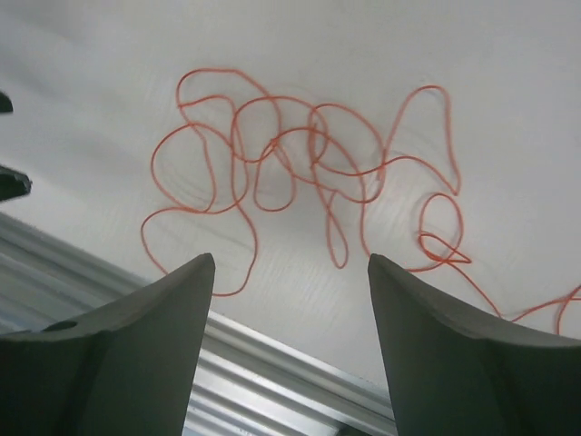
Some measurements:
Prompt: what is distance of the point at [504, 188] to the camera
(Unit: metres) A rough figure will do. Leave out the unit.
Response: 0.29

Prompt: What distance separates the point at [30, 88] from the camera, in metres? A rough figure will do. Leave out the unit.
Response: 0.31

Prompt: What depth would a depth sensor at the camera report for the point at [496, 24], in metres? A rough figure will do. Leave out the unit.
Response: 0.27

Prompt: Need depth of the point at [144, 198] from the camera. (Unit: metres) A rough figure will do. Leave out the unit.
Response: 0.32

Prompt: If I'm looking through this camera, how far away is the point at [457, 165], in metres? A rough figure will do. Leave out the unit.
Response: 0.29

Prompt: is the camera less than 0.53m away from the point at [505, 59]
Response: yes

